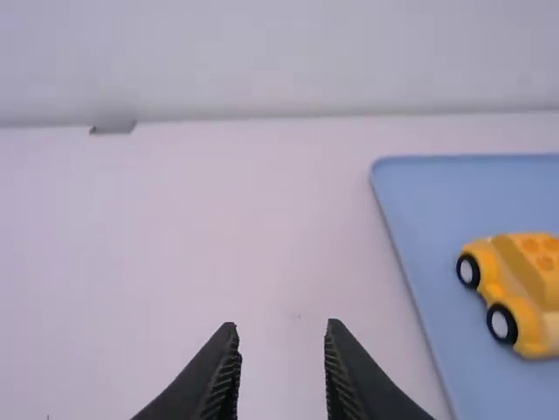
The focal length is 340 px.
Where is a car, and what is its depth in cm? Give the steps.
Pixel: (523, 289)
Edge pixels: (507, 234), (507, 343)
Span in the image = 343 - 234 = 109 px
Physical span ≈ 7.8 cm
Depth = focal length × physical span / span in the image = 340 × 7.8 / 109 = 24.3 cm
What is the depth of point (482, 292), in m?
0.267
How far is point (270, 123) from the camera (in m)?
0.516
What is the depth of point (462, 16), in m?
0.463
